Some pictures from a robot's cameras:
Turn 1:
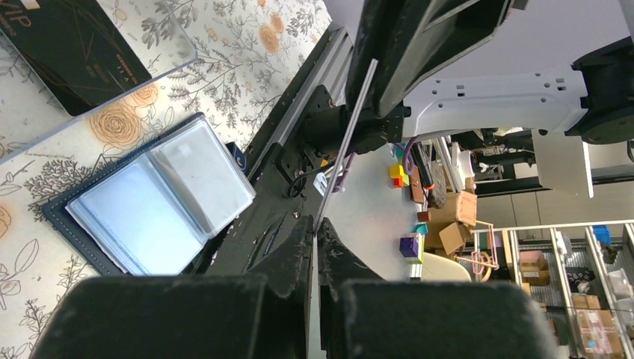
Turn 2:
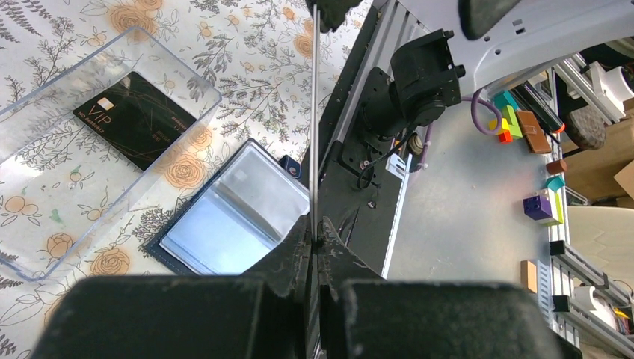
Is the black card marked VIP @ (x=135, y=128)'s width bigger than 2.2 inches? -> yes
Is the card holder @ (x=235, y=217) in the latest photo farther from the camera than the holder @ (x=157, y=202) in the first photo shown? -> yes
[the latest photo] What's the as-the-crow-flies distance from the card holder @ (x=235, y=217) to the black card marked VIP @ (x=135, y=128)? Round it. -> 5 inches
